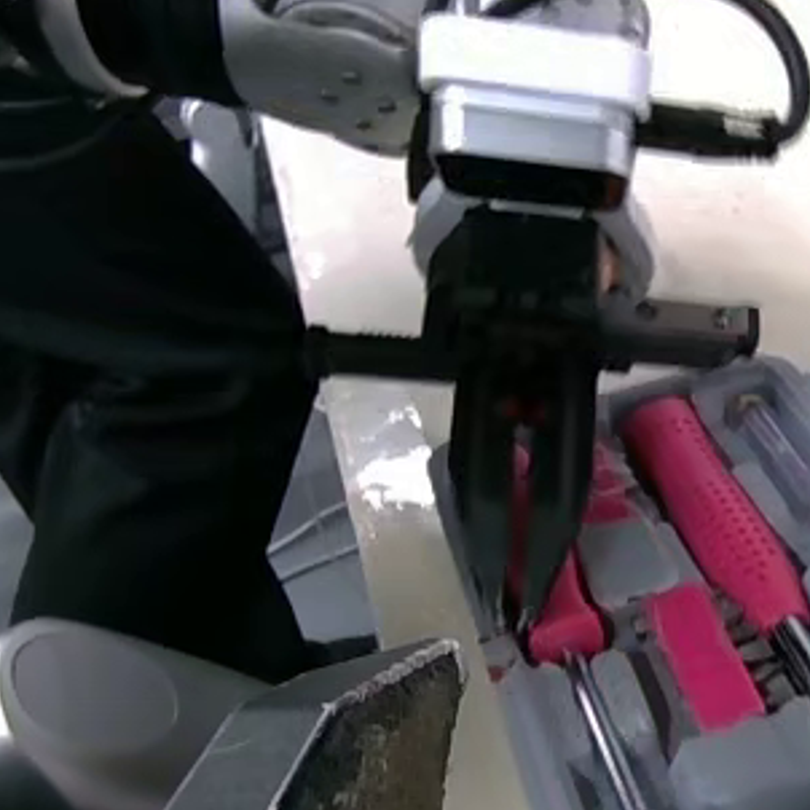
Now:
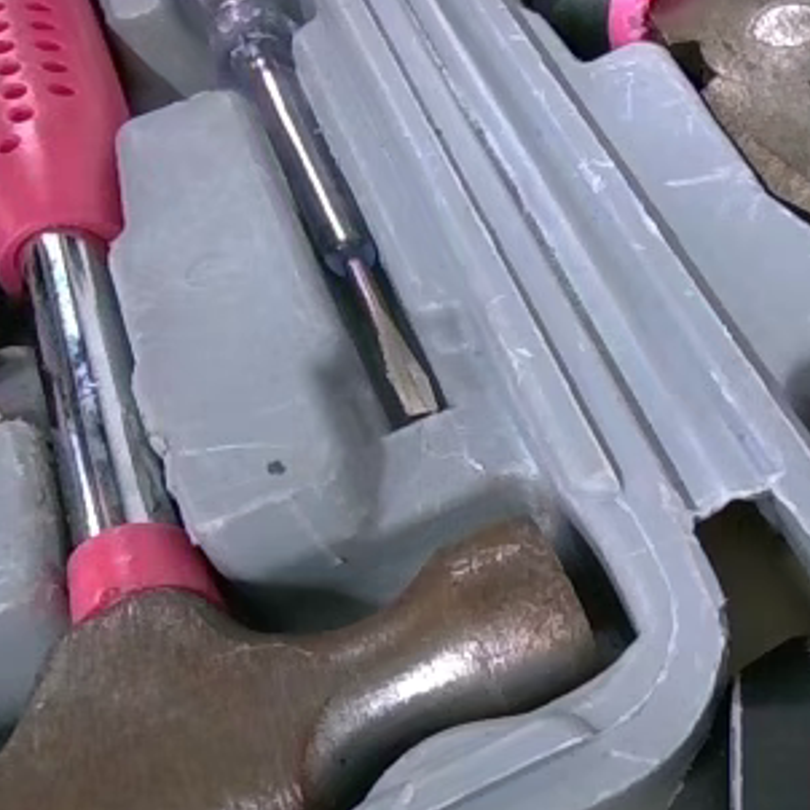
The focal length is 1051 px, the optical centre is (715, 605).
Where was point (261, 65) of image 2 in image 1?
out of view
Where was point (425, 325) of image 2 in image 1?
out of view
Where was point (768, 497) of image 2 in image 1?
out of view
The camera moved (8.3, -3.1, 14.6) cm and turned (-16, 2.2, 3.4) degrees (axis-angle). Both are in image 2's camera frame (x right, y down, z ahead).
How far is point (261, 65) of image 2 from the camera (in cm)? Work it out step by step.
In image 1: out of view, so can't triangulate
Depth ≈ 13.3 cm
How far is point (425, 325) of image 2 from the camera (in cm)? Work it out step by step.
In image 1: out of view, so can't triangulate
Depth ≈ 11.0 cm
